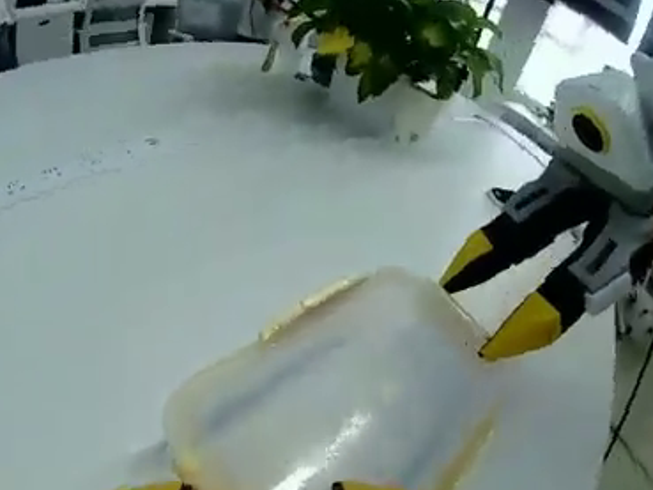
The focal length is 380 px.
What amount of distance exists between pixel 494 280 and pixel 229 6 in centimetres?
242.5

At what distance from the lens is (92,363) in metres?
0.19

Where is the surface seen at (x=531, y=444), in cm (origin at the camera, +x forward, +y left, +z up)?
(24.5, -17.9, -15.2)

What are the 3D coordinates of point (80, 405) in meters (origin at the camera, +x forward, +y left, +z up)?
(0.164, 0.138, -0.088)

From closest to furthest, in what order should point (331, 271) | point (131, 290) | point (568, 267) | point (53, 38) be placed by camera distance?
point (568, 267) → point (131, 290) → point (331, 271) → point (53, 38)

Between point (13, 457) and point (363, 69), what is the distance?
0.58 m

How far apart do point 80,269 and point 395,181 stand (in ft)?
1.32

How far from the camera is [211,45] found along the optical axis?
3.063ft

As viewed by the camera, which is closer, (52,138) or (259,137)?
(52,138)

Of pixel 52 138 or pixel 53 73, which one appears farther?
pixel 53 73

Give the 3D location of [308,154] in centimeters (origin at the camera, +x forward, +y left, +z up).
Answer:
(48.3, 2.1, 11.9)

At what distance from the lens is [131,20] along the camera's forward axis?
7.097 feet

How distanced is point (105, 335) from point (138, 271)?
2.43 inches

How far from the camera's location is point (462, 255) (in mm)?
227

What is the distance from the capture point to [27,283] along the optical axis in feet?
0.69

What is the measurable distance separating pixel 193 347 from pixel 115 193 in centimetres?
18.6

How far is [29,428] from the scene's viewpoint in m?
0.14

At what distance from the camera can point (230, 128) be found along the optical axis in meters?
0.49

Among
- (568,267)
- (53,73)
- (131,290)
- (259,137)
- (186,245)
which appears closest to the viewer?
(568,267)

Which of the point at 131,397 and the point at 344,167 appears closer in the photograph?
the point at 131,397

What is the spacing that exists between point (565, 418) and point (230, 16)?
8.377ft

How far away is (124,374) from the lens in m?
0.19

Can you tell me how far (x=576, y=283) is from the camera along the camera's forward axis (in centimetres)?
16.6
